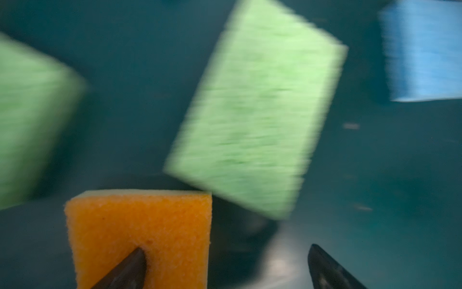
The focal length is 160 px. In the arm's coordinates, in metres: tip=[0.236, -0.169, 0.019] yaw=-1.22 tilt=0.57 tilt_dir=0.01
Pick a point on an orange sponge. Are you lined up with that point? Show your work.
Orange sponge: at (117, 221)
Spot straight below the gripper: (223, 243)
Error right in the image ≈ -0.056 m
Error up in the image ≈ 0.022 m
Image right, in the arm's axes = (cos(yaw), sin(yaw)) = (cos(-1.22), sin(-1.22)) = (0.344, -0.939)
Image up, in the arm's axes = (-sin(yaw), cos(yaw)) = (0.939, 0.344)
Move = error right × image right + error up × image up = -0.056 × (0.344, -0.939) + 0.022 × (0.939, 0.344) = (0.001, 0.060) m
New position = tip + move = (0.236, -0.169) + (0.001, 0.060) = (0.237, -0.109) m
Distance to move = √(0.001² + 0.060²) = 0.060 m
Lined up (within 0.02 m)? 0.060 ≥ 0.02, so no
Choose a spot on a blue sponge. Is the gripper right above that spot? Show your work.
Blue sponge: at (421, 24)
Spot straight below the gripper: (223, 243)
Error right in the image ≈ 0.147 m
Error up in the image ≈ 0.146 m
Image right, in the arm's axes = (cos(yaw), sin(yaw)) = (cos(-1.22), sin(-1.22)) = (0.344, -0.939)
Image up, in the arm's axes = (-sin(yaw), cos(yaw)) = (0.939, 0.344)
Move = error right × image right + error up × image up = 0.147 × (0.344, -0.939) + 0.146 × (0.939, 0.344) = (0.188, -0.088) m
New position = tip + move = (0.236, -0.169) + (0.188, -0.088) = (0.424, -0.257) m
Distance to move = √(0.188² + (-0.088)²) = 0.208 m
Lined up (within 0.02 m)? 0.208 ≥ 0.02, so no
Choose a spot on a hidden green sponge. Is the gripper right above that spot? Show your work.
Hidden green sponge: at (255, 59)
Spot straight below the gripper: (223, 243)
Error right in the image ≈ 0.014 m
Error up in the image ≈ 0.103 m
Image right, in the arm's axes = (cos(yaw), sin(yaw)) = (cos(-1.22), sin(-1.22)) = (0.344, -0.939)
Image up, in the arm's axes = (-sin(yaw), cos(yaw)) = (0.939, 0.344)
Move = error right × image right + error up × image up = 0.014 × (0.344, -0.939) + 0.103 × (0.939, 0.344) = (0.102, 0.022) m
New position = tip + move = (0.236, -0.169) + (0.102, 0.022) = (0.338, -0.147) m
Distance to move = √(0.102² + 0.022²) = 0.104 m
Lined up (within 0.02 m)? 0.104 ≥ 0.02, so no
